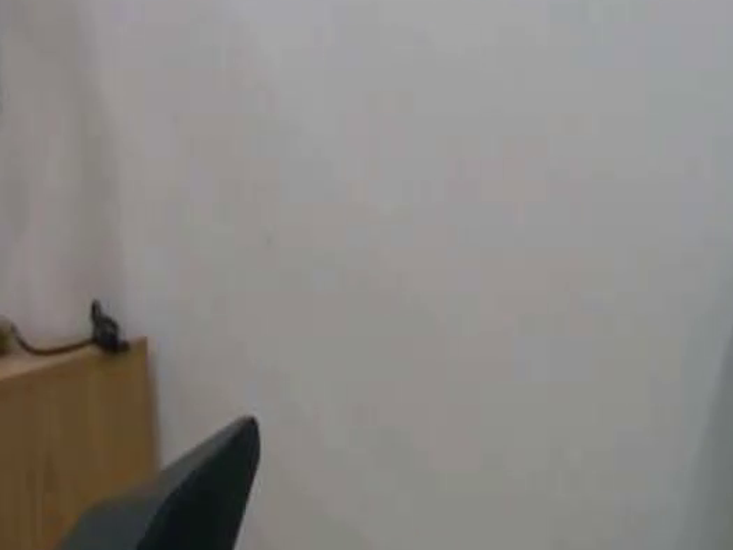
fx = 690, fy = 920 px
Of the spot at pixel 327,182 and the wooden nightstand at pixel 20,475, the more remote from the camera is the spot at pixel 327,182.
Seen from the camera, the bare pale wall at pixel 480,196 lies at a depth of 866 mm.
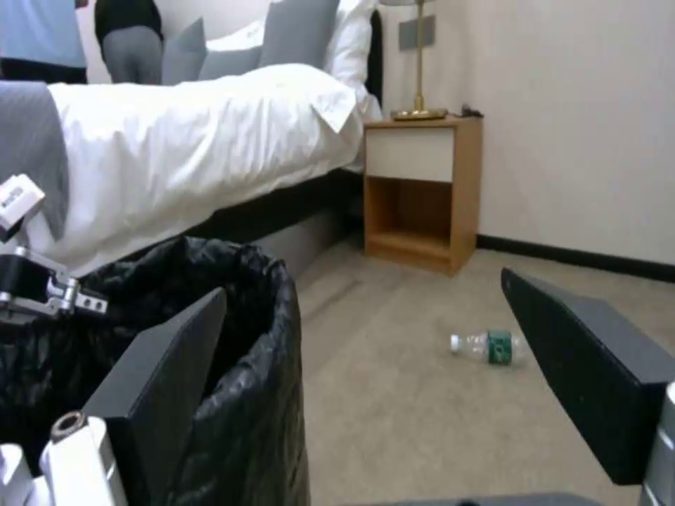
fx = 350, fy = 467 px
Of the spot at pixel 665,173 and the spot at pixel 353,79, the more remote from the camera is the spot at pixel 353,79.
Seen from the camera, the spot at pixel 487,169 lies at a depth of 1469 mm.
